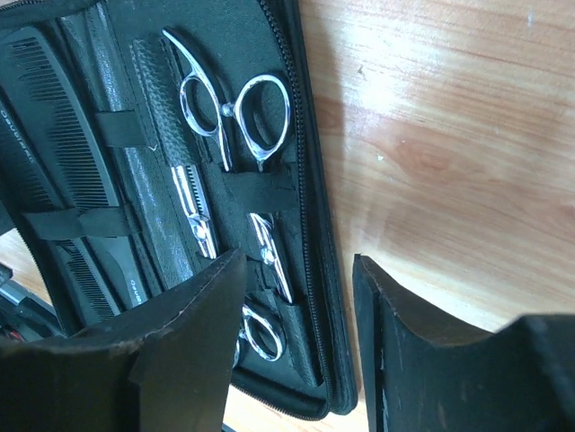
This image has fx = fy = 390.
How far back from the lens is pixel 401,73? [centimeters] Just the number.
12.0
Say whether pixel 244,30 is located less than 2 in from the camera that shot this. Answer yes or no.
no
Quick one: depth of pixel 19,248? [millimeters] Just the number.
362
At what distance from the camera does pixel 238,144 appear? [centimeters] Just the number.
15.6
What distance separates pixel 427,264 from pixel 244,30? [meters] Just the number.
0.109
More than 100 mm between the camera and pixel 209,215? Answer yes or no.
yes
